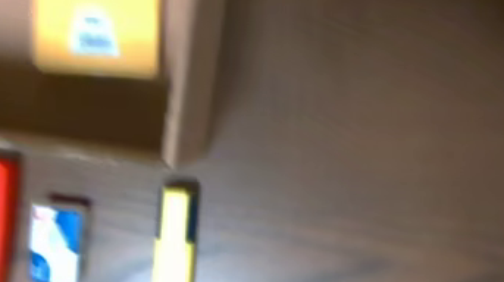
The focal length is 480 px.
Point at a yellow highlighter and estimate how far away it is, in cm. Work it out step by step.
Position in the image: (174, 253)
Opposite edges: (153, 268), (194, 271)
Size in the image = √((194 − 153)² + (271 − 268)²) = 41 px
Actual size ≈ 2.7 cm
Distance from the camera = focal length × actual size ÷ size in the image = 480 × 2.7 ÷ 41 = 31.6 cm
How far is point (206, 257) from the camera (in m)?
0.326
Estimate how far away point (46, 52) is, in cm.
29.7
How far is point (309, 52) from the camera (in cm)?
31.0
